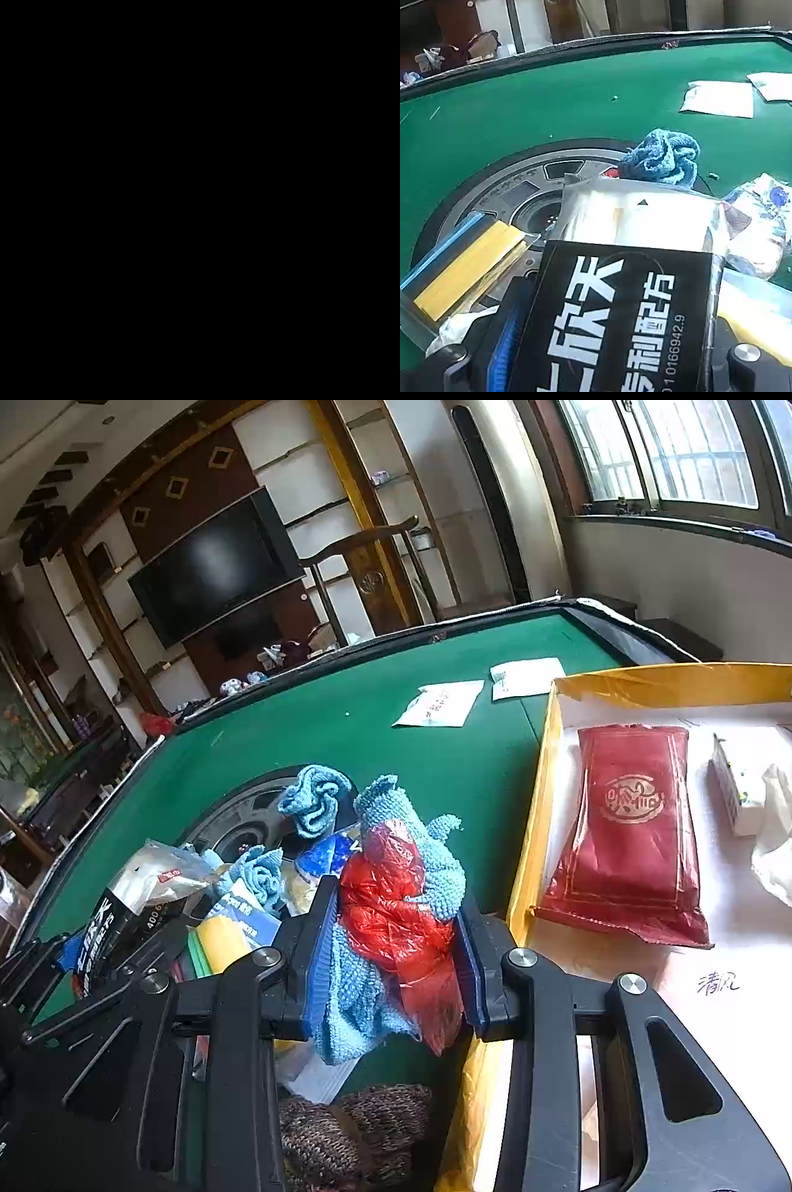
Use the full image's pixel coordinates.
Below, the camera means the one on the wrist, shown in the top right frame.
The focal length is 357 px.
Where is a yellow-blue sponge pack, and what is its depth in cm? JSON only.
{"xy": [466, 270], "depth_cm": 20.2}
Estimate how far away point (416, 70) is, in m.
2.204
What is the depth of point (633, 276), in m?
0.091
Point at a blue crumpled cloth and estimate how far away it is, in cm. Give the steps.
Location: (662, 158)
Endpoints: (629, 151), (696, 162)
Size in pixels = √((696 − 629)² + (162 − 151)²) = 68 px
Real size ≈ 4.9 cm
Distance = focal length × real size ÷ size in pixels = 357 × 4.9 ÷ 68 = 25.7 cm
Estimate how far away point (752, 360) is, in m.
0.071
